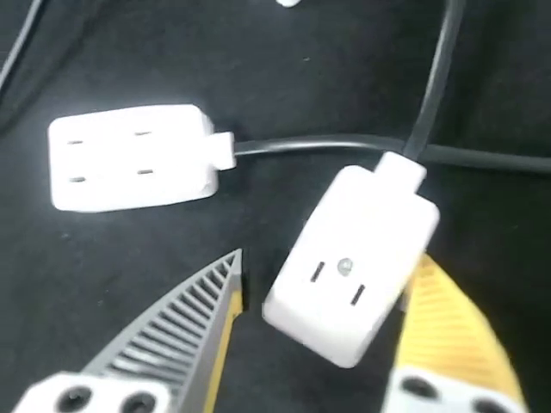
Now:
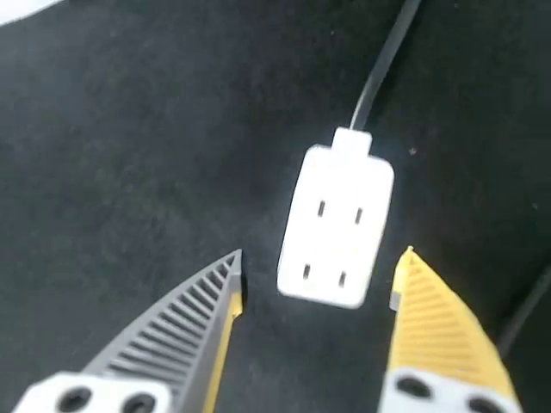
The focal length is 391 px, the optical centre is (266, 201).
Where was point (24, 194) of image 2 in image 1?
hidden
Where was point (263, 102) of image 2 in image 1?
hidden
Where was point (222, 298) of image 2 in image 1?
on the gripper
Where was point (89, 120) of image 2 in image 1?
hidden
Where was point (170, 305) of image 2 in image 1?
on the gripper
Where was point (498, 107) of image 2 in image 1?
out of view
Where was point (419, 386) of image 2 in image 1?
on the gripper
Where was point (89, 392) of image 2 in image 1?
on the gripper
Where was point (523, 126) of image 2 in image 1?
out of view
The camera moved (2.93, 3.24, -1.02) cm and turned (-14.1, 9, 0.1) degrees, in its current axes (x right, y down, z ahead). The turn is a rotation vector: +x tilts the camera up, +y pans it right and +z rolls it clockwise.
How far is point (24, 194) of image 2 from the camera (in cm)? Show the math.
Same point in image 1: hidden, so can't triangulate
Estimated depth ≈ 14.6 cm
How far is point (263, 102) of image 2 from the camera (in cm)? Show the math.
Same point in image 1: hidden, so can't triangulate
Estimated depth ≈ 13.3 cm
